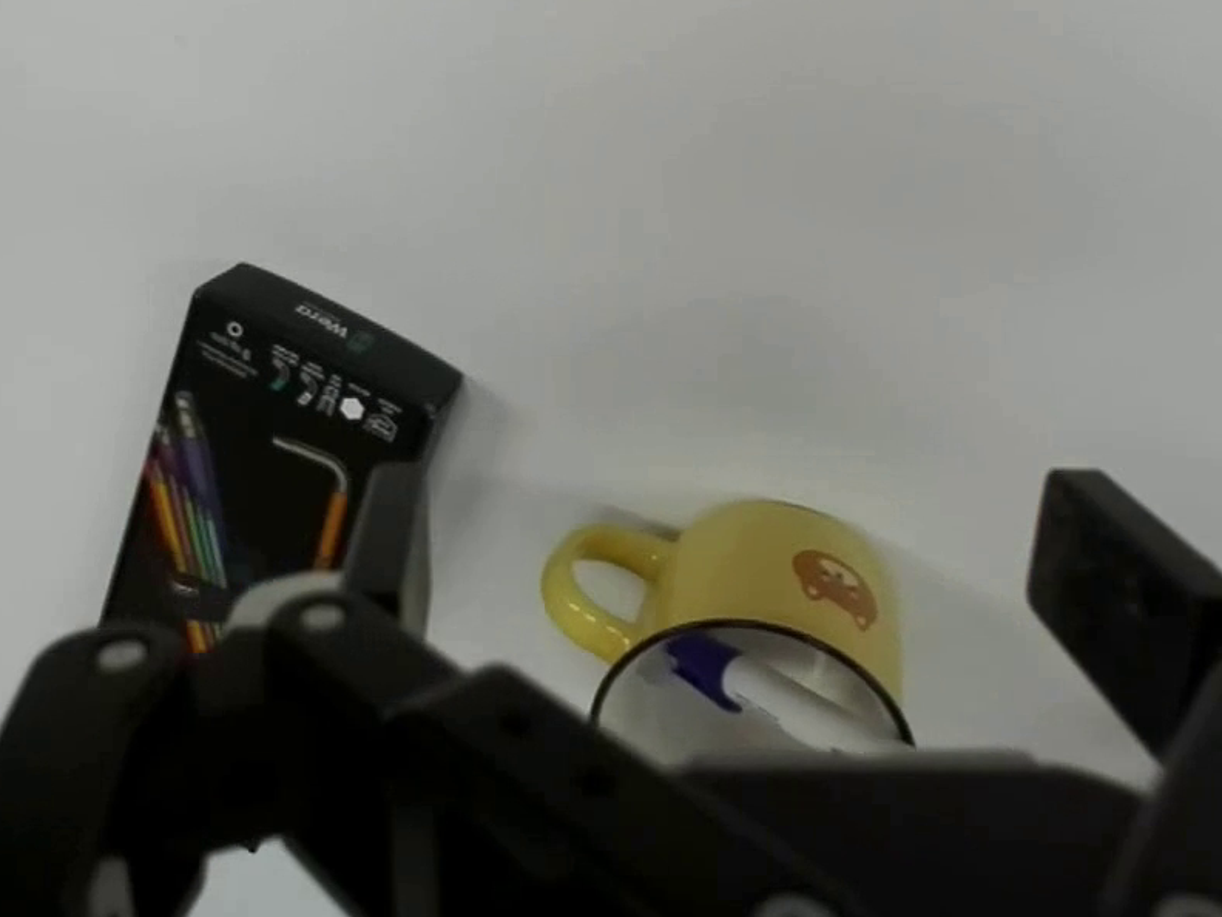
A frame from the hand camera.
How far should the jaws open to grab the mug? Answer in a sentence.
The width across the mug works out to 99 mm.

